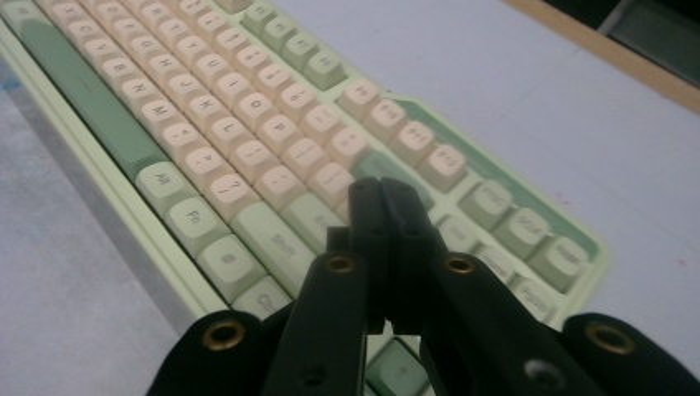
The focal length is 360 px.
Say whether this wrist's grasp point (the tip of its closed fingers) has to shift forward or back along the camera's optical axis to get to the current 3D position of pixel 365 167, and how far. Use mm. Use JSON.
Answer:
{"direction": "forward", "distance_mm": 51}

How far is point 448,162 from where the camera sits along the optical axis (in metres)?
0.167

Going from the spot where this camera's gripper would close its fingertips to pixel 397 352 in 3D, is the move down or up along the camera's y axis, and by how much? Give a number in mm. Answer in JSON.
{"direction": "down", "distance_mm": 48}

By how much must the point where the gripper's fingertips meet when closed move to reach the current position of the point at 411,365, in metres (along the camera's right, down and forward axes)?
(0.013, 0.052, 0.011)

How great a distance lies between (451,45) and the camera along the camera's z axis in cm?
29.5

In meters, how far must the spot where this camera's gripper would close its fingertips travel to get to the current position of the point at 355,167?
0.058

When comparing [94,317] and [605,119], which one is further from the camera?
[605,119]

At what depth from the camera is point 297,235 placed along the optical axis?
14.9 centimetres

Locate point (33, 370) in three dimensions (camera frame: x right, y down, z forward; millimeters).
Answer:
(-115, 63, 130)

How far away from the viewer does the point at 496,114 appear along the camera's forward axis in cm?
25.5

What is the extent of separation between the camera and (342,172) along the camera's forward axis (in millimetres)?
163

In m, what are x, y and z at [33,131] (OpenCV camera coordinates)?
(-0.164, -0.035, 0.185)

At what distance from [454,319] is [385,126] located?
0.128 m

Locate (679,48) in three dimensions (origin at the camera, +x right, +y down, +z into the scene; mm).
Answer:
(1112, -503, 1205)

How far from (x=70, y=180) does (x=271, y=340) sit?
0.168 meters

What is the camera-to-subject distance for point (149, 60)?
189 millimetres

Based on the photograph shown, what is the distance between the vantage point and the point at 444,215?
163 millimetres

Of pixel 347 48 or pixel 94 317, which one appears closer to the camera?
pixel 94 317

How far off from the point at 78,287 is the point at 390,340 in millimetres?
129

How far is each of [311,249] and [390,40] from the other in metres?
0.209

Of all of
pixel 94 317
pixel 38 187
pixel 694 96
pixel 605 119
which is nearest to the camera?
pixel 94 317

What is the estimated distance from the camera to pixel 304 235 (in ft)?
0.482

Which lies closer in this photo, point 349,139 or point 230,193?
point 230,193

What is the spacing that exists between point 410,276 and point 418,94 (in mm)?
200

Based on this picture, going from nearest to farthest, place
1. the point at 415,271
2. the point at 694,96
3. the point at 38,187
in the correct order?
the point at 415,271 < the point at 38,187 < the point at 694,96

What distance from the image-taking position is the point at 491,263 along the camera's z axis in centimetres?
14.5

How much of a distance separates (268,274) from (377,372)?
0.053m
